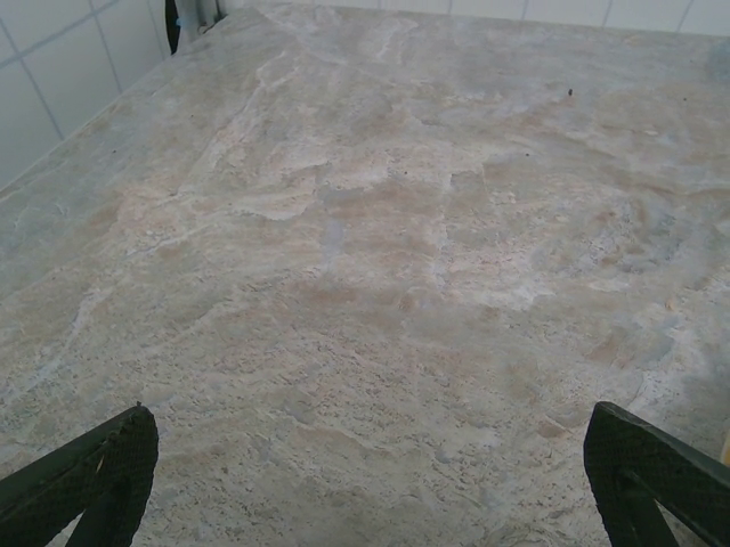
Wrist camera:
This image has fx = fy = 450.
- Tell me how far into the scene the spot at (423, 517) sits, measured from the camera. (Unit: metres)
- It's about 0.126m away.
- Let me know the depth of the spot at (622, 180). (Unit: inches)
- Estimated at 9.6in.
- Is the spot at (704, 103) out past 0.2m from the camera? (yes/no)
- Yes.
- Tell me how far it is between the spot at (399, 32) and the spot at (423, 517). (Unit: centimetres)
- 40.2cm or so.
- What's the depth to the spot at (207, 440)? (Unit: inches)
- Its depth is about 5.5in.
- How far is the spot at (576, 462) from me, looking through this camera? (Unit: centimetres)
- Roughly 13.7cm from the viewpoint.
